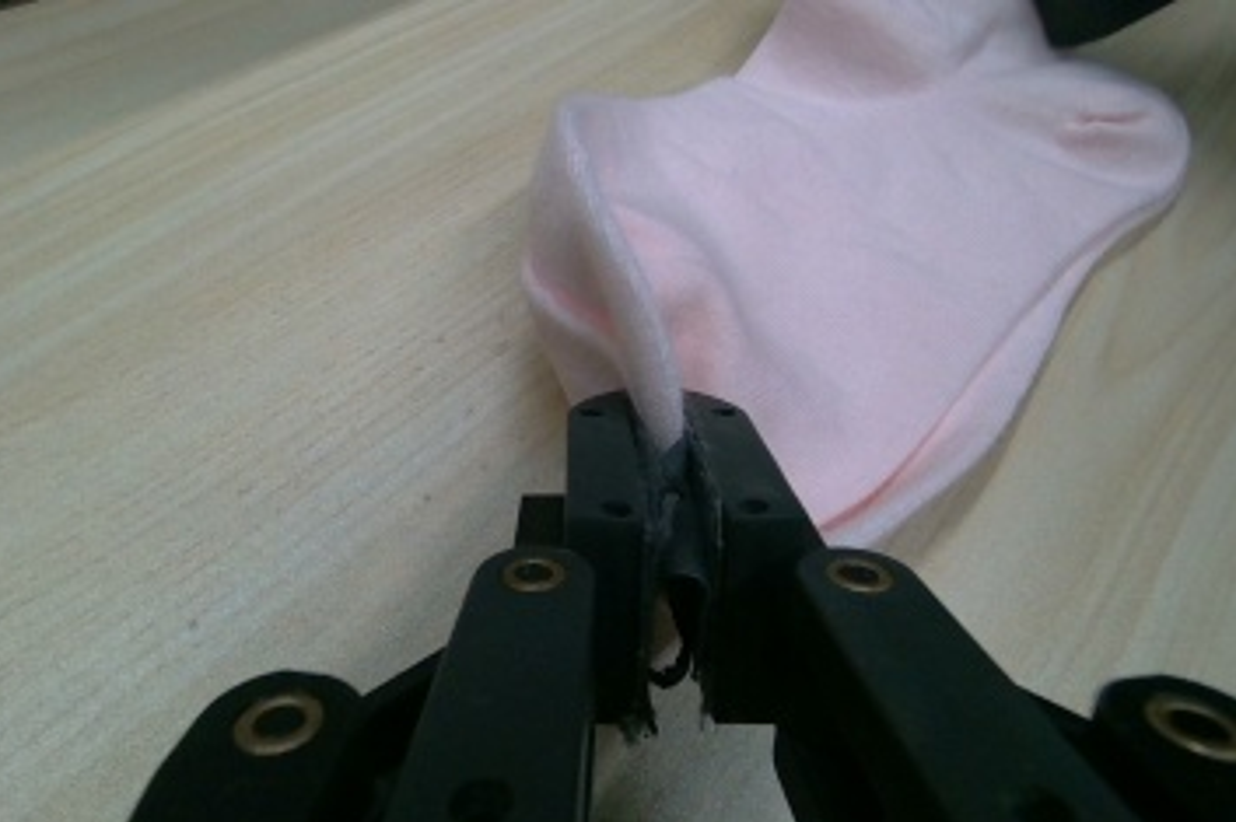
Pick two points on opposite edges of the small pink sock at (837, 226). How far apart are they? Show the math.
True size ≈ 8.7 cm
Opposite edges: (658, 98), (1034, 367)
Size in pixels = √((1034 - 658)² + (367 - 98)²) = 462 px
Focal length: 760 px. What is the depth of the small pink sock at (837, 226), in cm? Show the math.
Depth = focal length × true size / size in pixels = 760 × 8.7 / 462 = 14.3 cm
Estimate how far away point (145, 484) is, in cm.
10.6
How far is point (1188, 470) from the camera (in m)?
0.136
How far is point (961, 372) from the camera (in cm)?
12.8
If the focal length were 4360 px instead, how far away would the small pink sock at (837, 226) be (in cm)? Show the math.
Depth = focal length × true size / size in pixels = 4360 × 8.7 / 462 = 82.1 cm
